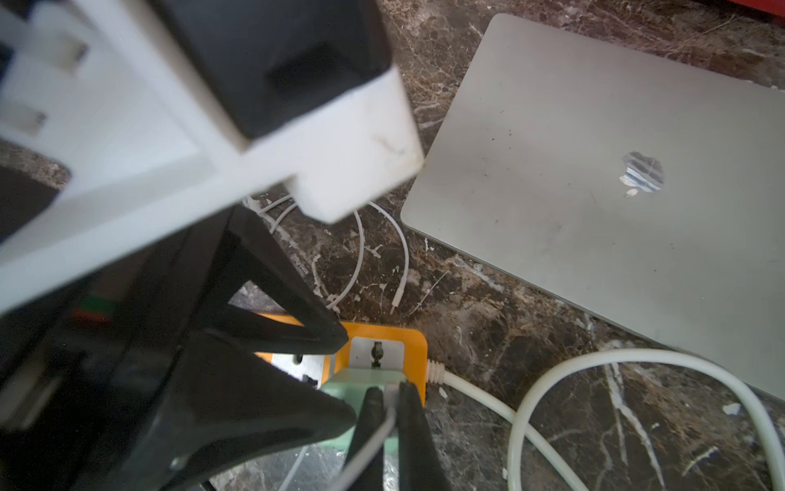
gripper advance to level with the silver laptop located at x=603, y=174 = 14.3 cm
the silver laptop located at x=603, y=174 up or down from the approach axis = up
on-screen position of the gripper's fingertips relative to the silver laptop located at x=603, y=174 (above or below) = below
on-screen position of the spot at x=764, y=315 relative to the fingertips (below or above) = above
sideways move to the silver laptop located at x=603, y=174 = right: 15.7 cm
